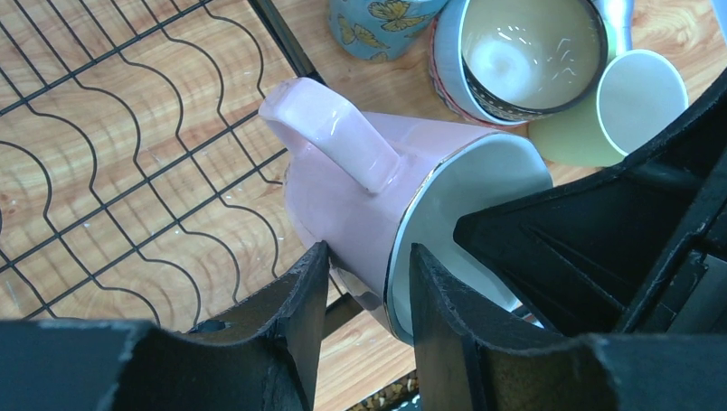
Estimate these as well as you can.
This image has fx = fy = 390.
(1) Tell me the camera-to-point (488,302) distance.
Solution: approx. 91 mm
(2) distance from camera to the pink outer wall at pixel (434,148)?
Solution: approx. 125 mm
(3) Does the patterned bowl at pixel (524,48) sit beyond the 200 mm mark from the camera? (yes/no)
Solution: yes
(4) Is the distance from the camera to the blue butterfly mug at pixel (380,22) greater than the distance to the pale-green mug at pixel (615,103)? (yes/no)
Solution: no
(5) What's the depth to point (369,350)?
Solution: approx. 345 mm
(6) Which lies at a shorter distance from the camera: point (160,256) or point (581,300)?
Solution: point (581,300)
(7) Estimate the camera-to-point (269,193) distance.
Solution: approx. 307 mm
